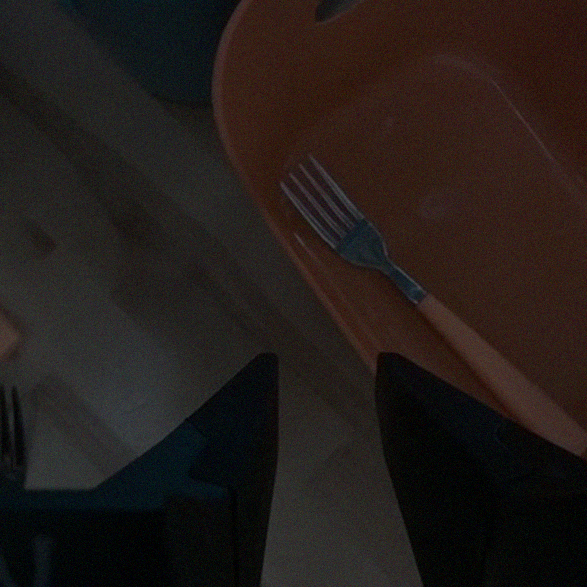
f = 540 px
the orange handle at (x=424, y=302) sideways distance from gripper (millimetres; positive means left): -57
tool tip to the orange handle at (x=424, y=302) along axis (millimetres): 156
